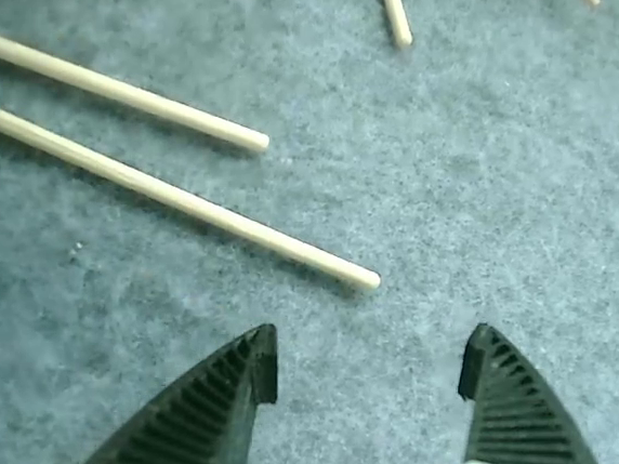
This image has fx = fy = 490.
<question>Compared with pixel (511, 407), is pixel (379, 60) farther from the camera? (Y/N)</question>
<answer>Y</answer>
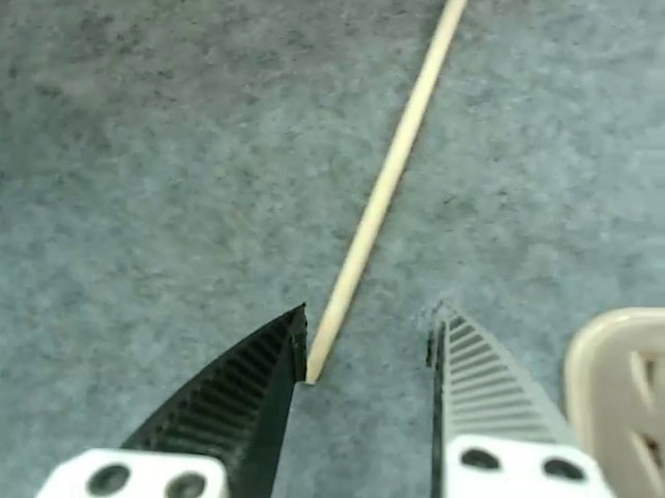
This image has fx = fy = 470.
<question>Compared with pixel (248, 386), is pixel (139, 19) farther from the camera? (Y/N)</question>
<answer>Y</answer>
